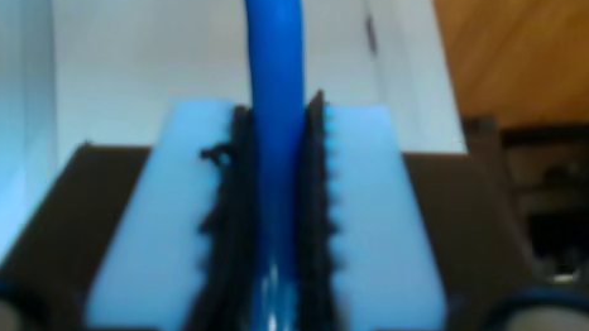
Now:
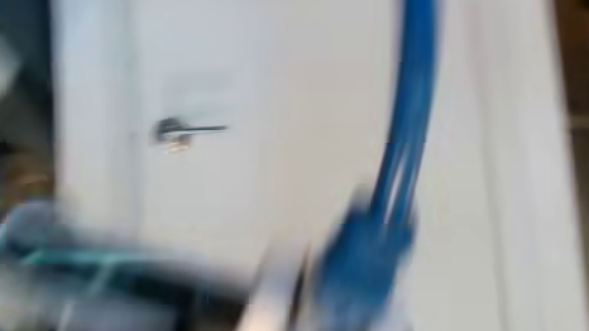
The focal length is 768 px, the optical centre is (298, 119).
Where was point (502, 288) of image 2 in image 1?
out of view
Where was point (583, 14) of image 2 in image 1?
[504, 153]
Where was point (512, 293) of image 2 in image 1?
out of view
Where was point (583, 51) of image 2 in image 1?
[510, 187]
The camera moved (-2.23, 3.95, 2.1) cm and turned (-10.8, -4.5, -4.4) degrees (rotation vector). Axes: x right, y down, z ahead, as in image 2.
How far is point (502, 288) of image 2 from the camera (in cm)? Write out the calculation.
In image 1: out of view, so can't triangulate
Depth ≈ 152.8 cm
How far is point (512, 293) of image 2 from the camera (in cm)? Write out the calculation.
In image 1: out of view, so can't triangulate
Depth ≈ 152.8 cm
